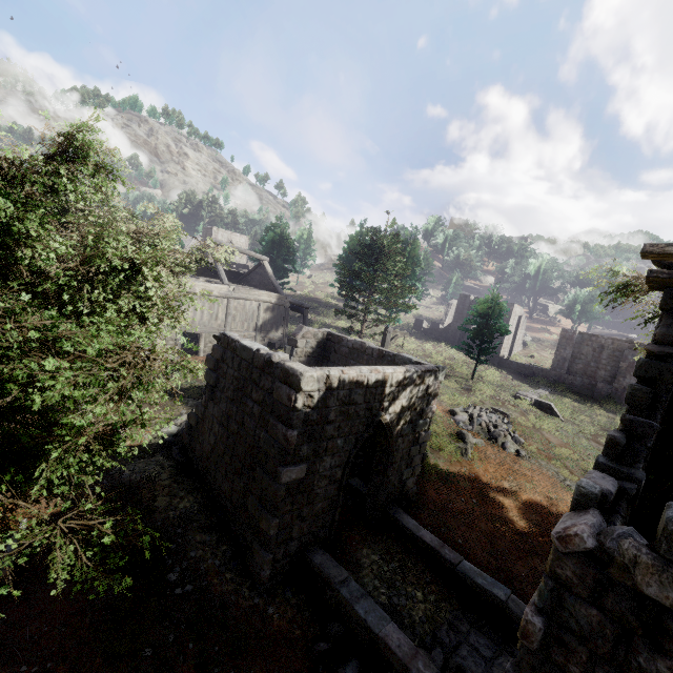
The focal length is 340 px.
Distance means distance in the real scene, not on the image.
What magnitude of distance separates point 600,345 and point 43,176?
39269 mm

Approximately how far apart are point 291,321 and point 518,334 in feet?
89.5

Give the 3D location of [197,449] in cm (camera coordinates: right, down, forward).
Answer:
(-437, 354, 1055)

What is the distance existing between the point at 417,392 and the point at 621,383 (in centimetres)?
3023

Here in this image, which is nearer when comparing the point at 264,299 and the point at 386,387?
the point at 386,387

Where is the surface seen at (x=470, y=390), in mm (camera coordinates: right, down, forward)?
(10254, 4142, 25734)

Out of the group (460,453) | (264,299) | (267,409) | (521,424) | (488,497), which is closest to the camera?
(267,409)

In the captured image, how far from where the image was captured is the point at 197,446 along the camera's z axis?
1055 cm

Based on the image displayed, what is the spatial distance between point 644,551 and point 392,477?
25.6 feet

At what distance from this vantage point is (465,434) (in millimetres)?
16812

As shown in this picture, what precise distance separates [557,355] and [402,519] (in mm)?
30895

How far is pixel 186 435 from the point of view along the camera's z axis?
11.1 meters

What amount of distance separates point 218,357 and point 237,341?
1079mm

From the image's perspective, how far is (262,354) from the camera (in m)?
8.09

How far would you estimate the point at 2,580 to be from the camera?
6.35m

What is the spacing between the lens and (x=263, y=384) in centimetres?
797

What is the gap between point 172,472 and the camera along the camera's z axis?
10.5m

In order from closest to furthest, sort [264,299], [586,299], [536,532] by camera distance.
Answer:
[536,532] → [264,299] → [586,299]

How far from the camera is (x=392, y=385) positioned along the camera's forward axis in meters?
9.28

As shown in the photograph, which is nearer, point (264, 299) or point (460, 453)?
point (460, 453)

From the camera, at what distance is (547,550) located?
37.3 feet

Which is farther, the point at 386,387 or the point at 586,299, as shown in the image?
the point at 586,299

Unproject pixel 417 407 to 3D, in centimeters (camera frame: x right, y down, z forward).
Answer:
(254, 221, 1048)
